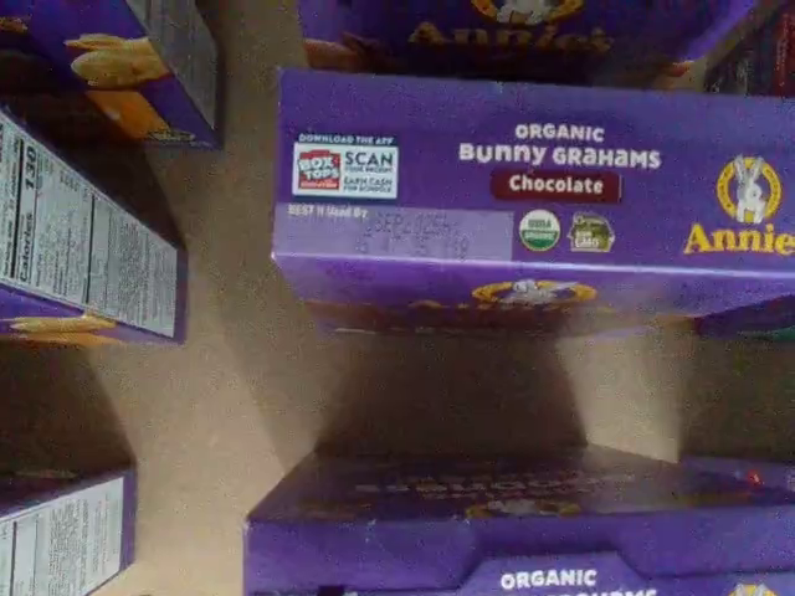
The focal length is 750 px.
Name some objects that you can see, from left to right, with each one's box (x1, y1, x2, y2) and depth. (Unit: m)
purple cracker box: [0, 0, 217, 147], 0.280 m
purple cracker box: [0, 112, 186, 345], 0.234 m
purple cracker box: [0, 471, 137, 596], 0.270 m
purple cracker box: [245, 449, 795, 596], 0.171 m
purple cracker box: [273, 70, 795, 335], 0.176 m
purple cracker box: [683, 457, 795, 492], 0.366 m

